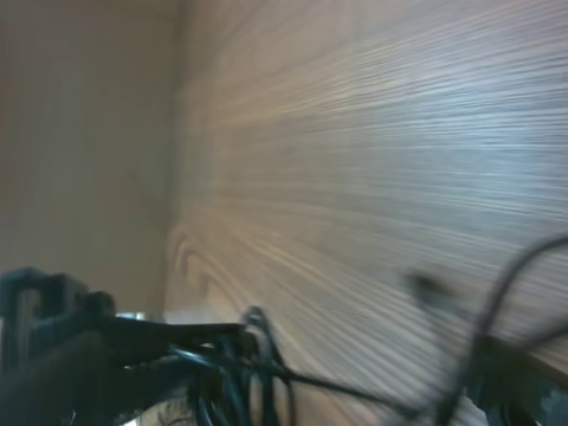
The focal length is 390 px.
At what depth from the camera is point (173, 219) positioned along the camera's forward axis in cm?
83.8

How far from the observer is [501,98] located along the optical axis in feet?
0.62

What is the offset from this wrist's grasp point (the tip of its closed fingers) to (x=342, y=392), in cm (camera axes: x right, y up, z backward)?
(4.4, -10.7, -20.5)

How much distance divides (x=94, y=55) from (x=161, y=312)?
22.86 inches

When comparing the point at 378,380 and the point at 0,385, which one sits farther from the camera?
the point at 378,380

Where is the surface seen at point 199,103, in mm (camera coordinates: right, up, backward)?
(-148, 192, -677)

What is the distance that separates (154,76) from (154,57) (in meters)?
0.04

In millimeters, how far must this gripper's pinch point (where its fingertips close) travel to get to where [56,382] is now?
51

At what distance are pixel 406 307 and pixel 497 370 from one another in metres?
0.17

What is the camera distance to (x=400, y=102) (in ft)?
0.83

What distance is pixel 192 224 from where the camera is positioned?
27.54 inches

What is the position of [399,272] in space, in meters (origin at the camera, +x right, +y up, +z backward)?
(0.076, -0.039, -0.249)

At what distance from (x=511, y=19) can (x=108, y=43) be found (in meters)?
0.81

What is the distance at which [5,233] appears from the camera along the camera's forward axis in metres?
0.77

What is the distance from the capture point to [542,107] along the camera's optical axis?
0.566 feet

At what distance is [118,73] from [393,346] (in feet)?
2.60

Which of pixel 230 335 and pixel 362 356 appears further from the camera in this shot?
pixel 362 356

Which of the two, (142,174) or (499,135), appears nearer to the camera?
(499,135)

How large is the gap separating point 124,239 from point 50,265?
0.15 meters

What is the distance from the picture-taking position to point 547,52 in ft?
0.56

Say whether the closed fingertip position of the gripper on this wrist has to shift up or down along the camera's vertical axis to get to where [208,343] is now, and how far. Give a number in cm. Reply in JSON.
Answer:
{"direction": "down", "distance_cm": 2.9}

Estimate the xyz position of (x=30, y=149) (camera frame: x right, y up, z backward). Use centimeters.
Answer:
(-50.3, 12.6, -76.7)

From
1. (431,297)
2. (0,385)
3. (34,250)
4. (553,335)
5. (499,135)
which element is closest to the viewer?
(0,385)

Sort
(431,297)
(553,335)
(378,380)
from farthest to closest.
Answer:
(378,380)
(431,297)
(553,335)

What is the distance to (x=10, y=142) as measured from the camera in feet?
2.47

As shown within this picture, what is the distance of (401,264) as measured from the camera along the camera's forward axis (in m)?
0.25

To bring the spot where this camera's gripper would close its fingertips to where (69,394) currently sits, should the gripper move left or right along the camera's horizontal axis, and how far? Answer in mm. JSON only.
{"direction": "left", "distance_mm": 47}
